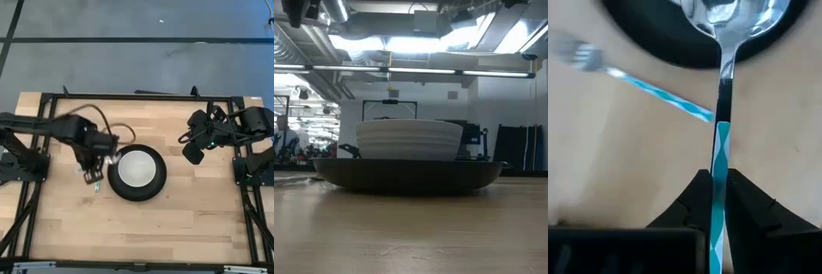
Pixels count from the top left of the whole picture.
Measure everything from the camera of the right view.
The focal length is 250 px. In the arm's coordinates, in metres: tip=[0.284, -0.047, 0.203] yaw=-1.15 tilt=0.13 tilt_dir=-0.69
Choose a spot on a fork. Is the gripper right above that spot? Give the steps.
Fork: pixel (631, 82)
Going straight down, the gripper lands at: (683, 106)
Offset right in the picture ≈ -0.063 m
Offset up in the picture ≈ 0.031 m
Picture right, in the arm's axes = (cos(yaw), sin(yaw)) = (cos(-1.15), sin(-1.15)) = (0.408, -0.913)
Picture up, in the arm's axes = (-sin(yaw), cos(yaw)) = (0.913, 0.408)
Move = offset right × picture right + offset up × picture up = -0.063 × (0.408, -0.913) + 0.031 × (0.913, 0.408) = (0.003, 0.070) m
Target = tip + move = (0.284, -0.047) + (0.003, 0.070) = (0.287, 0.023) m
Length of the move = √(0.003² + 0.070²) = 0.070 m
Lined up (within 0.02 m)? 0.070 ≥ 0.02, so no
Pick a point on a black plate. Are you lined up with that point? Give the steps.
Black plate: pixel (676, 53)
Going straight down, the gripper lands at: (683, 106)
Offset right in the picture ≈ -0.008 m
Offset up in the picture ≈ 0.065 m
Picture right, in the arm's axes = (cos(yaw), sin(yaw)) = (cos(-1.15), sin(-1.15)) = (0.408, -0.913)
Picture up, in the arm's axes = (-sin(yaw), cos(yaw)) = (0.913, 0.408)
Move = offset right × picture right + offset up × picture up = -0.008 × (0.408, -0.913) + 0.065 × (0.913, 0.408) = (0.056, 0.034) m
Target = tip + move = (0.284, -0.047) + (0.056, 0.034) = (0.340, -0.013) m
Length of the move = √(0.056² + 0.034²) = 0.066 m
Lined up (within 0.02 m)? 0.066 ≥ 0.02, so no
